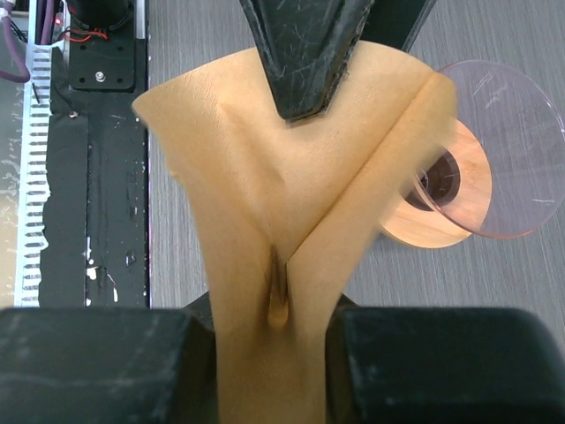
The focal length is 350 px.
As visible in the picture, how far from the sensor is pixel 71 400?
2.9cm

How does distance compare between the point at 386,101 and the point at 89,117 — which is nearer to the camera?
the point at 386,101

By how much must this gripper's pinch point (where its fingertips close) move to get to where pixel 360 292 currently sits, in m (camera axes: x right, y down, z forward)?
(0.091, 0.076, 0.250)

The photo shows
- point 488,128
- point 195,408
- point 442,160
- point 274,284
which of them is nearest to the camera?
point 195,408

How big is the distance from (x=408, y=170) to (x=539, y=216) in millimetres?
184

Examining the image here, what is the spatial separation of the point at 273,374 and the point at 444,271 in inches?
15.46

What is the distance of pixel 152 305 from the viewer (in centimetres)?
36.4

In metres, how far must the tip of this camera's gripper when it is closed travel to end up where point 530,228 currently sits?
0.166

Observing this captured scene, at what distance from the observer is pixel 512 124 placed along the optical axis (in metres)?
0.245

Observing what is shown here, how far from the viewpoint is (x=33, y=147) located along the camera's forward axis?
37.0 cm

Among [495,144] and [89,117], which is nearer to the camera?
[495,144]

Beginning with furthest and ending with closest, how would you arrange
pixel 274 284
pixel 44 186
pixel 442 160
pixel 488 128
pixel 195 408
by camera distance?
pixel 44 186
pixel 442 160
pixel 488 128
pixel 274 284
pixel 195 408

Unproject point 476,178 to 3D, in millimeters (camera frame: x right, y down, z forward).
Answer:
(157, -27, 280)

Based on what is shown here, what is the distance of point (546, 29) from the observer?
0.506 metres

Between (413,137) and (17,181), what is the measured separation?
1.367 feet

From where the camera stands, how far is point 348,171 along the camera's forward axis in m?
0.095

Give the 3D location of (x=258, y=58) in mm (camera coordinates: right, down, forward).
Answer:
(-8, -47, 106)

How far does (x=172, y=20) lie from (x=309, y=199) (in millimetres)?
423

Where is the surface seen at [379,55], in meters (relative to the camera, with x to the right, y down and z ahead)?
(0.027, -0.044, 0.098)

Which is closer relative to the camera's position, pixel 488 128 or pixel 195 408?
pixel 195 408

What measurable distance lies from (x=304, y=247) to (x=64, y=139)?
387 mm

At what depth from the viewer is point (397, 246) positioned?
0.416 m

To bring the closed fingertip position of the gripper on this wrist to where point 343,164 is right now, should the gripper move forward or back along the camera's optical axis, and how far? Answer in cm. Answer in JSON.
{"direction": "back", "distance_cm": 5.4}

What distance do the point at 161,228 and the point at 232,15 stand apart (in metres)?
0.280

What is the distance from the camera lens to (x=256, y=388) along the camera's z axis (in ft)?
0.269

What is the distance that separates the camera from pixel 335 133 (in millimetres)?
98

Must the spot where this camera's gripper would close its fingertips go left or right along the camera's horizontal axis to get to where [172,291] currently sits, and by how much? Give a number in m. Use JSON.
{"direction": "left", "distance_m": 0.116}
